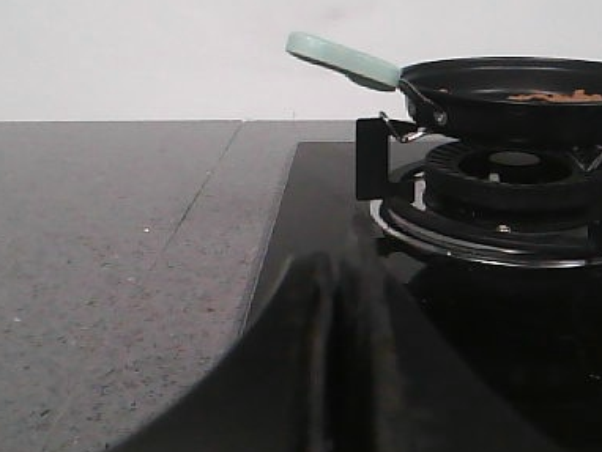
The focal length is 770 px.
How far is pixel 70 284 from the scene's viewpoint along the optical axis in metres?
0.417

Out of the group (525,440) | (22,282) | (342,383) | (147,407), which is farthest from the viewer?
(22,282)

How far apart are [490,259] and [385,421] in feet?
1.097

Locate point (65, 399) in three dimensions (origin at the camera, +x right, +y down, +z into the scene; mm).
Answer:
(-91, 66, 319)

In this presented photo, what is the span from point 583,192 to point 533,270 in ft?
0.188

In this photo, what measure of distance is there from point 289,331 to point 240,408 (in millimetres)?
21

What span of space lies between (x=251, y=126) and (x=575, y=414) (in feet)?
1.616

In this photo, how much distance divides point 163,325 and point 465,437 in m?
0.309

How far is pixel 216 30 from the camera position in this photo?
72.3 cm

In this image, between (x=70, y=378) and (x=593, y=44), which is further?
(x=593, y=44)

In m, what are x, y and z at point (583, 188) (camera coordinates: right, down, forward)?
(0.155, -0.020, 0.418)

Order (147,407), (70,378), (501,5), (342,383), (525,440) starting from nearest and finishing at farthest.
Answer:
1. (525,440)
2. (342,383)
3. (147,407)
4. (70,378)
5. (501,5)

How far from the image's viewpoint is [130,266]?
1.429ft

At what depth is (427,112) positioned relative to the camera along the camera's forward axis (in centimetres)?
41.3

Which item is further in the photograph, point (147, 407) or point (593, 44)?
point (593, 44)

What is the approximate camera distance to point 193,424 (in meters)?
0.074

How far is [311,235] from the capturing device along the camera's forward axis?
0.462 m

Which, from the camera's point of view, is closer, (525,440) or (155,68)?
(525,440)

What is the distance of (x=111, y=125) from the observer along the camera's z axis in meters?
0.751

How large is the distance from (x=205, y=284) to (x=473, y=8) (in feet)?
1.395

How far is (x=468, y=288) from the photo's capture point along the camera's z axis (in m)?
0.386

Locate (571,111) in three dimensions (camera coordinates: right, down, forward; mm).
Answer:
(133, -56, 371)

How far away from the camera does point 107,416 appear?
30.6cm
